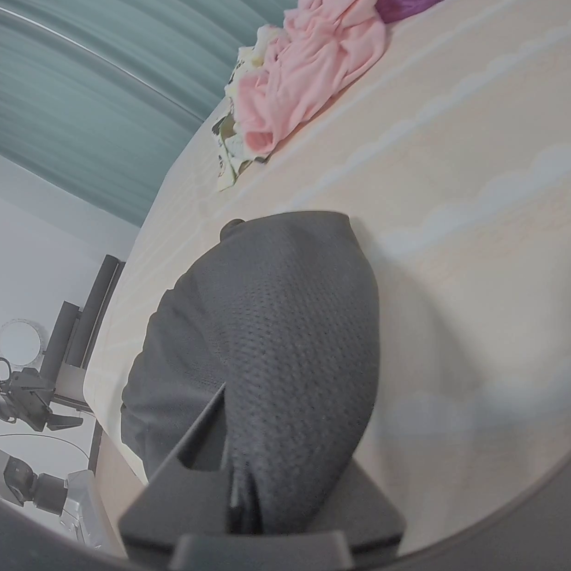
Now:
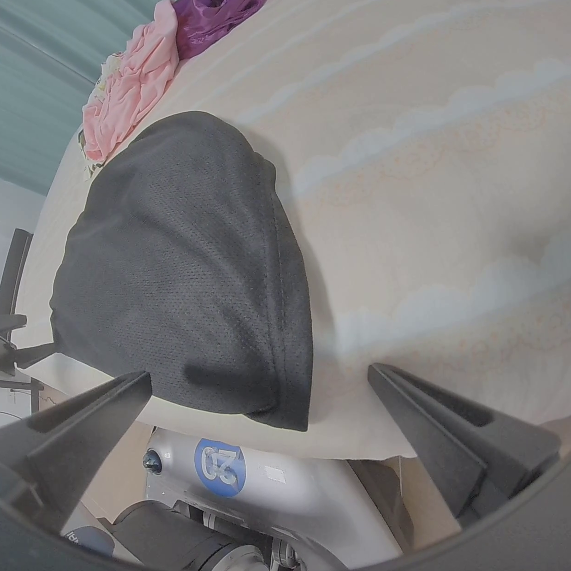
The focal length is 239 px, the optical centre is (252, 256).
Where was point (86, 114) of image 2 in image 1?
[241, 85]
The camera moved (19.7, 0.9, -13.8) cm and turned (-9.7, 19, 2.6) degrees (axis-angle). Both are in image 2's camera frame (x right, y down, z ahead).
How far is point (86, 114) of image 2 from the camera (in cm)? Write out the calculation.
Same point in image 1: (241, 85)
Lens distortion: too large to triangulate
Depth by eye ≈ 33.4 cm
